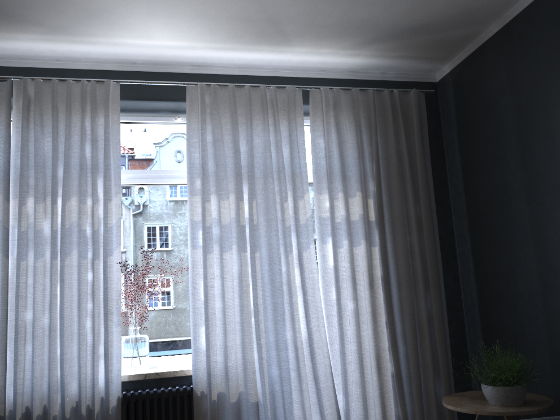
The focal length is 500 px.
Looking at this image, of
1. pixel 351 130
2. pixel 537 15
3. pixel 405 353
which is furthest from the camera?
pixel 351 130

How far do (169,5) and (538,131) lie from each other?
7.65ft

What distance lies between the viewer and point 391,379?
11.2 feet

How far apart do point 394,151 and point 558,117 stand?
113cm

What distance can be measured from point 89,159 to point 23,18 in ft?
2.96

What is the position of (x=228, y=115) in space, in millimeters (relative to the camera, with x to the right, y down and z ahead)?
(-363, -666, 3549)

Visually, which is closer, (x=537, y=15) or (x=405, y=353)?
(x=537, y=15)

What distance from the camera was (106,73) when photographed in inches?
142

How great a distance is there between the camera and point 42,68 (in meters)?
3.51

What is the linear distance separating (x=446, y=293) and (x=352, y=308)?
845 mm

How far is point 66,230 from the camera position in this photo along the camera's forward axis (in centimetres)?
314

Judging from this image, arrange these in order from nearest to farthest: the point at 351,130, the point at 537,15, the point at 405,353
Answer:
the point at 537,15, the point at 405,353, the point at 351,130

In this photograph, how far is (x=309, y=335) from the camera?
3308 millimetres

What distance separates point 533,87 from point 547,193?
2.16 feet

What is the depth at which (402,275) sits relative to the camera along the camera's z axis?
3568 mm

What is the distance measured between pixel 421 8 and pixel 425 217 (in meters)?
1.43

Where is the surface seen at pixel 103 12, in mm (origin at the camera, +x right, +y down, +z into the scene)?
(-1051, -1175, 2995)

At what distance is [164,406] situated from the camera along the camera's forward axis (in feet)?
10.3

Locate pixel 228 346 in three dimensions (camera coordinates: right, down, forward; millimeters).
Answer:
(-334, 879, 3213)

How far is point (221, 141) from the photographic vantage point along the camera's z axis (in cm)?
346

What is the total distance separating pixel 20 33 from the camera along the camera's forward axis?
10.4ft

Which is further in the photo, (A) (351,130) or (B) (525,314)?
(A) (351,130)

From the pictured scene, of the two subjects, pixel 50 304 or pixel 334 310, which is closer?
pixel 50 304
